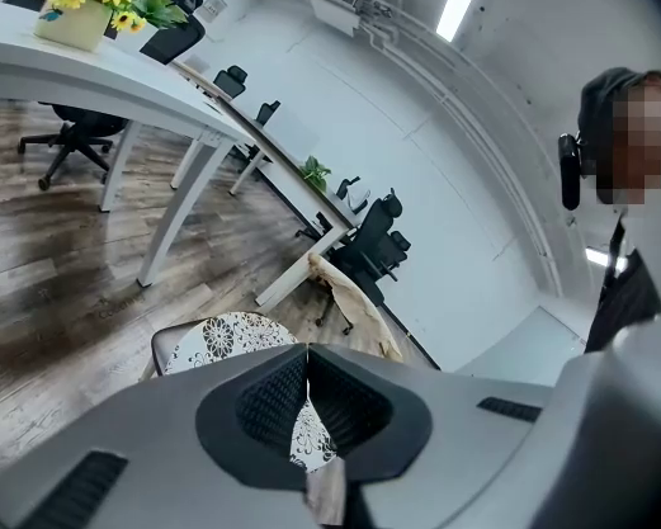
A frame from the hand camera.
(1) Which is further into the scene, the cushion located at (229, 341) or the point at (261, 272)?
Solution: The point at (261, 272).
(2) Which is further into the scene, the point at (464, 242) or the point at (132, 170)?
Solution: The point at (464, 242).
(3) Which is further into the scene, the point at (364, 225) or the point at (226, 241)?
Solution: The point at (364, 225).
